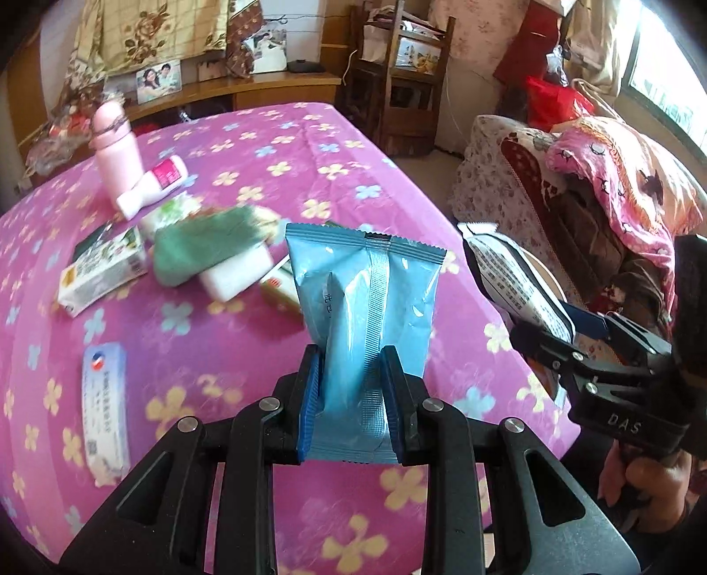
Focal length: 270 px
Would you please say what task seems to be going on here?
Hand-held grippers seem to be picking up packaged items from a table.
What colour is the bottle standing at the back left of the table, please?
The bottle is pink.
Distance, the spot at (199, 243) to the table at (264, 146)?
around 321 mm
How distant is the blue wrapper at (366, 301) from the spot at pixel (393, 90)?
around 1562 mm
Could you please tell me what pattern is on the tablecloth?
The tablecloth has a pattern of scattered flowers.
